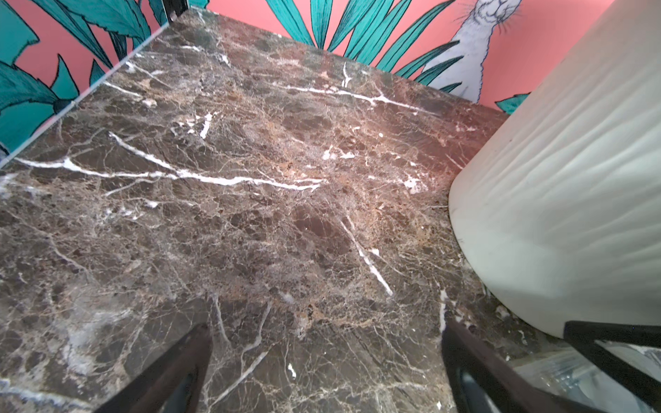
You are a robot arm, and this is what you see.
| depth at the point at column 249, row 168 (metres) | 0.26 |
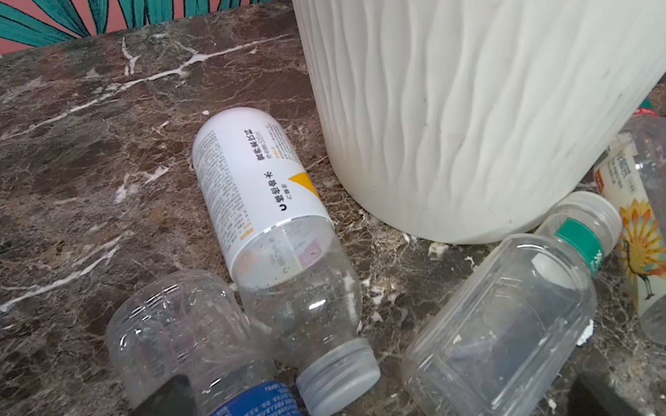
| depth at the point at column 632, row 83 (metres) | 0.16 |
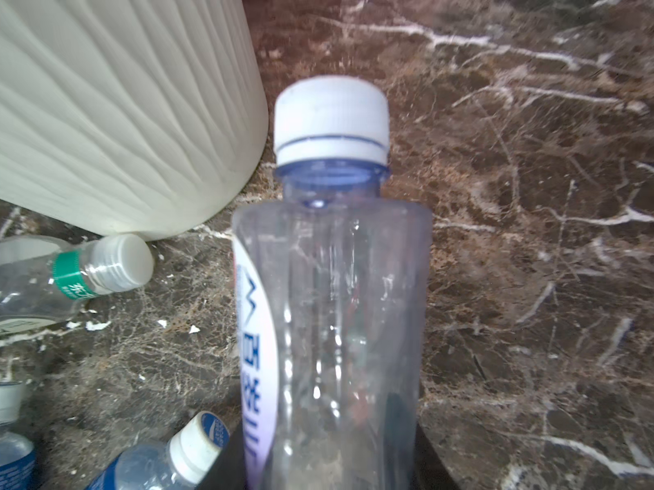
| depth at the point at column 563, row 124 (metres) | 0.25 |
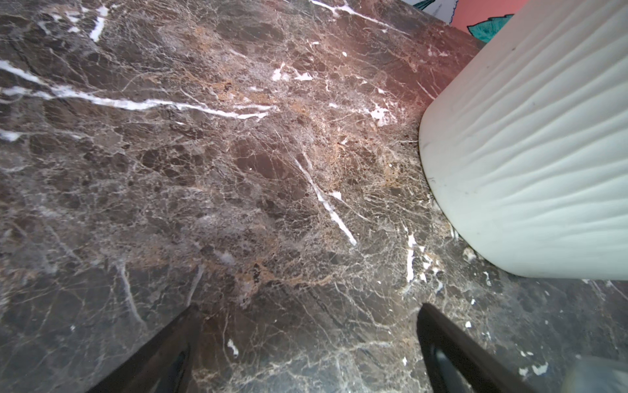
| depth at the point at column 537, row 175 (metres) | 0.15 |
